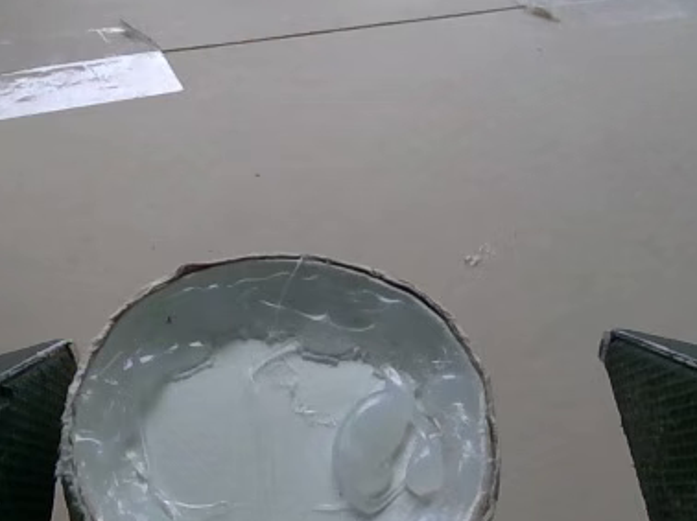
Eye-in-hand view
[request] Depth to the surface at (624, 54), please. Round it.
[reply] 0.33 metres
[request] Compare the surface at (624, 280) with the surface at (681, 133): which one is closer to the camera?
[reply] The surface at (624, 280)
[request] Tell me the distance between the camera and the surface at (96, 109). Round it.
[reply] 0.26 metres
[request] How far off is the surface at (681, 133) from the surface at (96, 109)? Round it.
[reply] 0.22 metres
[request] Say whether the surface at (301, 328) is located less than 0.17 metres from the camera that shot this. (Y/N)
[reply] Y
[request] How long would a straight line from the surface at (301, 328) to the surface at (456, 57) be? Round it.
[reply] 0.24 metres
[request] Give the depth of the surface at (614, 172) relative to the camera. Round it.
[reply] 0.26 metres
